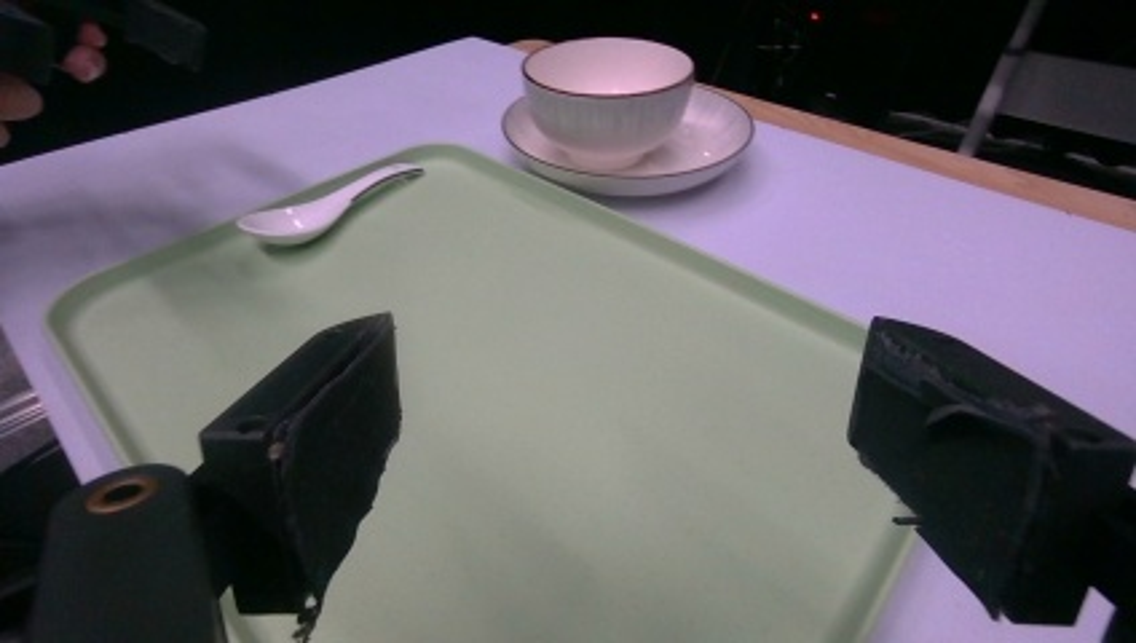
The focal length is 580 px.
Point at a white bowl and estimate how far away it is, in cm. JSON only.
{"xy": [598, 73], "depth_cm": 41.7}
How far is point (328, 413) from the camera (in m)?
0.07
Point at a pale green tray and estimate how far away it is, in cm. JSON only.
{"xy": [633, 499], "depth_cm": 21.7}
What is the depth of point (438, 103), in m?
0.52
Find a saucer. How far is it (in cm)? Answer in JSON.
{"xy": [708, 140], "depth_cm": 41.8}
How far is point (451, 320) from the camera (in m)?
0.29
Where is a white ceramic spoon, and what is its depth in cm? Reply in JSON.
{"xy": [285, 226], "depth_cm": 34.3}
